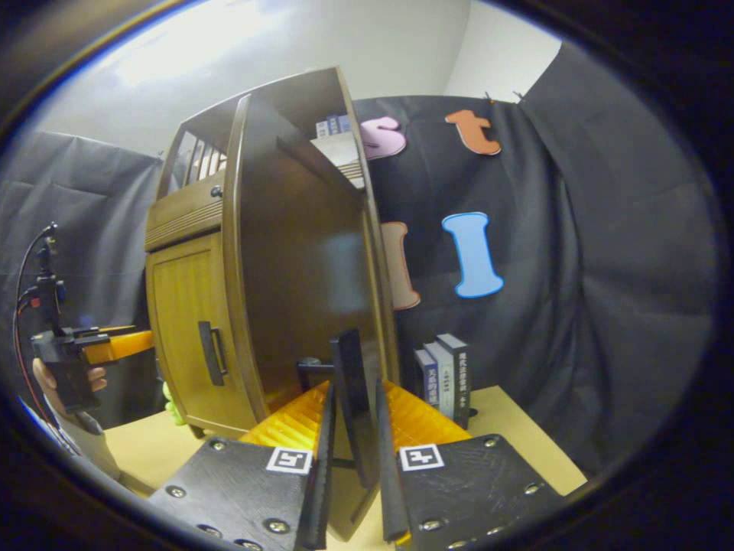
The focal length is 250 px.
The z-distance from the camera to the spot at (222, 330) is 39 cm.
The spot at (405, 279) is at a depth of 76 cm.
In this image, the depth of the spot at (501, 135) is roughly 74 cm.
Ranking the spot at (176, 389) and the spot at (495, 223) by depth, the farther comes out as the spot at (495, 223).
The depth of the spot at (429, 162) is 77 cm.
The spot at (514, 180) lies at roughly 73 cm from the camera.
